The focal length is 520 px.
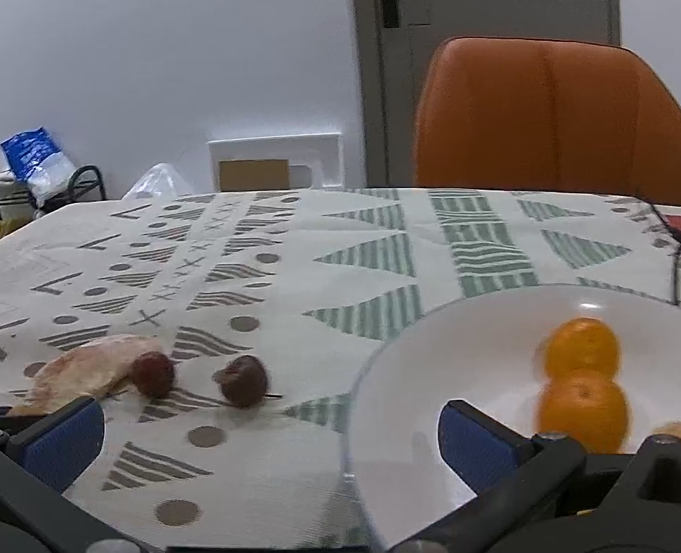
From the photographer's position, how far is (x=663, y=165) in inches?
27.07

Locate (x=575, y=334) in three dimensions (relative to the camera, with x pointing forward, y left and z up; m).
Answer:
(0.230, -0.112, -0.027)

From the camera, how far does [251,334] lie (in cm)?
30.9

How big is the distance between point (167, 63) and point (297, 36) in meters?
0.47

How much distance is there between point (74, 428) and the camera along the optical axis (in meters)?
0.11

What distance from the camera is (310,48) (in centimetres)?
159.7

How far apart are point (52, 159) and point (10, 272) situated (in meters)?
1.60

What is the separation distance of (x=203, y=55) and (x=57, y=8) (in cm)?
63.9

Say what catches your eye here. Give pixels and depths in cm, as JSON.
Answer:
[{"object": "pomelo segment", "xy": [93, 369], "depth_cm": 26.1}, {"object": "jujubes", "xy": [244, 381], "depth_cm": 24.8}, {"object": "white plate", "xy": [451, 362], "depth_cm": 24.3}]

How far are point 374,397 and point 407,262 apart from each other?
0.19 metres

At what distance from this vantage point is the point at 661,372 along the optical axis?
22.6cm

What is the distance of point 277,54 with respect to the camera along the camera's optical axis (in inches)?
63.68

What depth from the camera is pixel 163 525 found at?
18.7 cm

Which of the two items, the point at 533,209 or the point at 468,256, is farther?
the point at 533,209

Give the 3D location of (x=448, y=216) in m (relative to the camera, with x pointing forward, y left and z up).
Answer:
(0.452, -0.095, 0.052)

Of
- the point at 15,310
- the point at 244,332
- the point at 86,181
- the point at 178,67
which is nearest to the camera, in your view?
the point at 244,332

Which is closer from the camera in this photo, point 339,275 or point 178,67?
point 339,275

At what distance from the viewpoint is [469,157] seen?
701mm
